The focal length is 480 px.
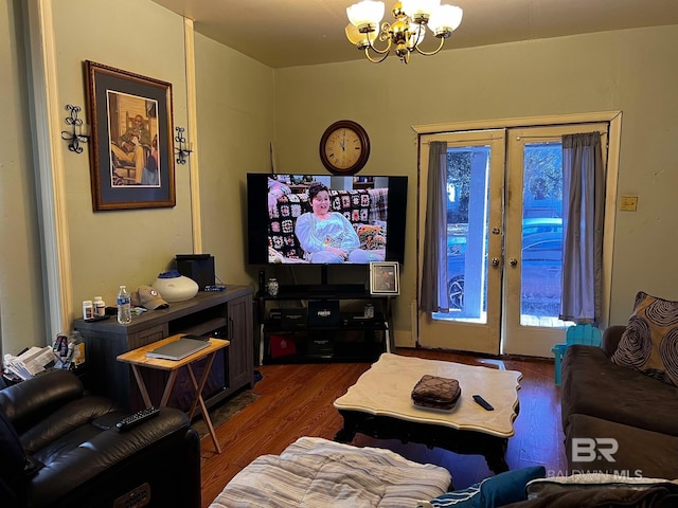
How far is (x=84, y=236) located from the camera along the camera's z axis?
270 centimetres

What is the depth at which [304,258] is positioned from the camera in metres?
4.18

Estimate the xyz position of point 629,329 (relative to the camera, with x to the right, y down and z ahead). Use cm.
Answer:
(168, 44, 277)

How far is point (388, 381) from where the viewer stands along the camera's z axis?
260 centimetres

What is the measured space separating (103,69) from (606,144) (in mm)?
3638

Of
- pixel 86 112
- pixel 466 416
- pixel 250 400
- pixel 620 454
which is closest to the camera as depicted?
pixel 620 454

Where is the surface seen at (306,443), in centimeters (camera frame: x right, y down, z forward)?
(-13, 79, 199)

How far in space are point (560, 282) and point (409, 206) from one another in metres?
1.44

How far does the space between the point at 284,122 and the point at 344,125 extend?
2.11ft

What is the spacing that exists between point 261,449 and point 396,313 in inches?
85.4

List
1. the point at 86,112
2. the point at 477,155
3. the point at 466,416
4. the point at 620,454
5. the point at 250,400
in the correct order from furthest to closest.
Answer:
the point at 477,155 > the point at 250,400 > the point at 86,112 > the point at 466,416 > the point at 620,454

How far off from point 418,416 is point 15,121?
2.46 m

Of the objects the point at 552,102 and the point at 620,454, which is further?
the point at 552,102

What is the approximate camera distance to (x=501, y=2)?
312 cm

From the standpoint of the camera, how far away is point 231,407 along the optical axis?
3252mm

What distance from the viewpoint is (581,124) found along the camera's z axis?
3.86 metres

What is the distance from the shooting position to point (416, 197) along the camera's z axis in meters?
4.38

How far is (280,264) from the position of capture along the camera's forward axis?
4.18 m

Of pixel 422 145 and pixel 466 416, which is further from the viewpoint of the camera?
pixel 422 145

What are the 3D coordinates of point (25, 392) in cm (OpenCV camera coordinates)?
(-138, 61, 211)

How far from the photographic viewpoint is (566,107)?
387cm

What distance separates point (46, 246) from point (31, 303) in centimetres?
31

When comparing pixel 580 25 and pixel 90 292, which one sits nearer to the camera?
pixel 90 292
